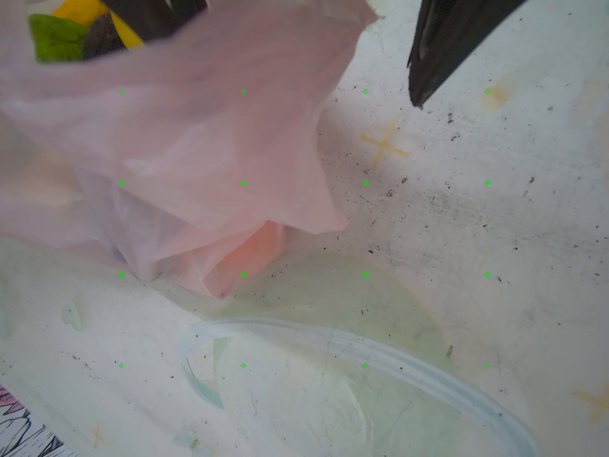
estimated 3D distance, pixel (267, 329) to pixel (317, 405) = 6.8 centimetres.
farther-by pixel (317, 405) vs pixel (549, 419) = 5.3 centimetres.
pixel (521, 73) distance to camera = 14.0 centimetres.
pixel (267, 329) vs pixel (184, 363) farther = Pixel (184, 363).
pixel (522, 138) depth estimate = 14.2 centimetres.
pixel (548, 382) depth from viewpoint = 14.6 centimetres.
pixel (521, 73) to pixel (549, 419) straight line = 18.9 centimetres.
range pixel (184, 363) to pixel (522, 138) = 30.8 centimetres.
